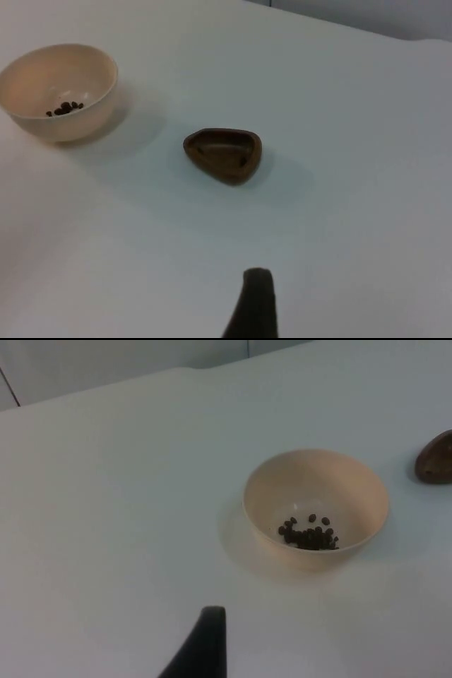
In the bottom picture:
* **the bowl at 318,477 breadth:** 15 centimetres
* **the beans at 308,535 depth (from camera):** 49 centimetres
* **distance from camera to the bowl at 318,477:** 50 centimetres
